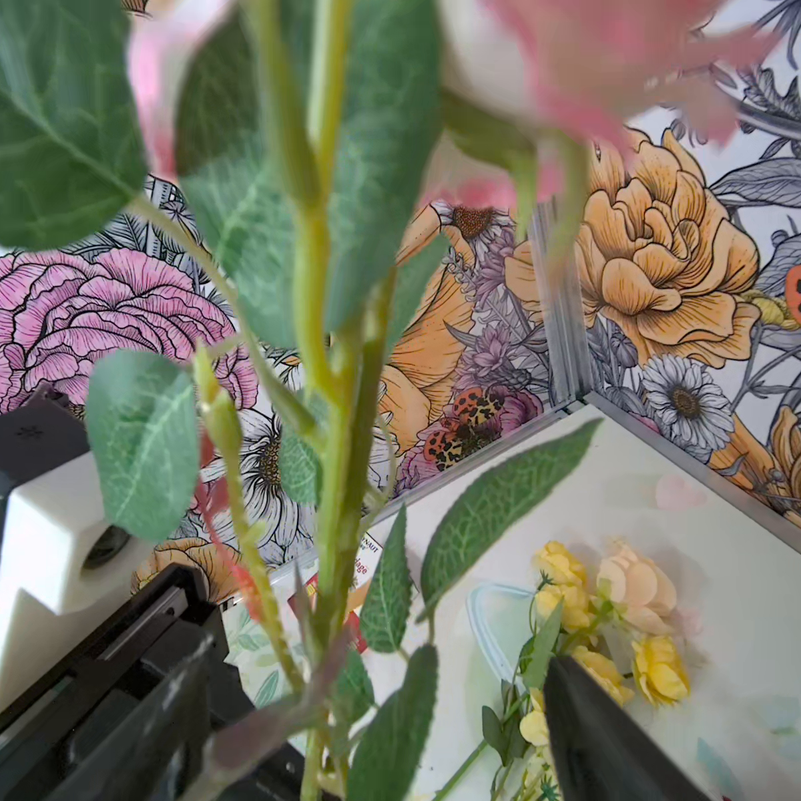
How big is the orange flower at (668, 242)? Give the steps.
Real span ~ 20.6 cm
Edges: (664, 354), (673, 137)
Span in pixels = sqrt((673 - 664)**2 + (354 - 137)**2) = 217 px
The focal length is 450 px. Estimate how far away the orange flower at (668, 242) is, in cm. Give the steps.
Depth = focal length * real span / span in pixels = 450 * 20.6 / 217 = 42.7 cm
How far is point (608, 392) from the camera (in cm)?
64.4
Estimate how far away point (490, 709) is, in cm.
41.2
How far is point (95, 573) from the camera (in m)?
0.12
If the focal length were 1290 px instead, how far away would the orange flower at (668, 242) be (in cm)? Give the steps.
Depth = focal length * real span / span in pixels = 1290 * 20.6 / 217 = 122.5 cm
